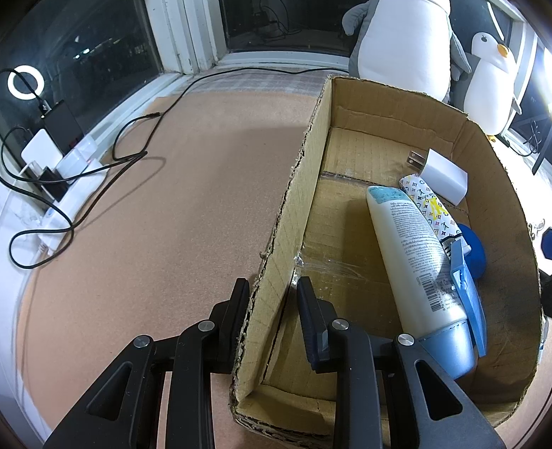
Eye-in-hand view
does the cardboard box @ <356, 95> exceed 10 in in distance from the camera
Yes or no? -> No.
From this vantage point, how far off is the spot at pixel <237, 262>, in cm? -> I'd estimate 14.4 cm.
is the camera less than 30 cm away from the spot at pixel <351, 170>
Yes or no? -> Yes.
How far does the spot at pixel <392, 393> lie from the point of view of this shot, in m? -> Roughly 0.051 m.
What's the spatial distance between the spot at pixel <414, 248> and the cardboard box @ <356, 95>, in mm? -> Just about 162 mm.
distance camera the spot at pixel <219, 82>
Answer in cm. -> Depth: 33.0 cm.
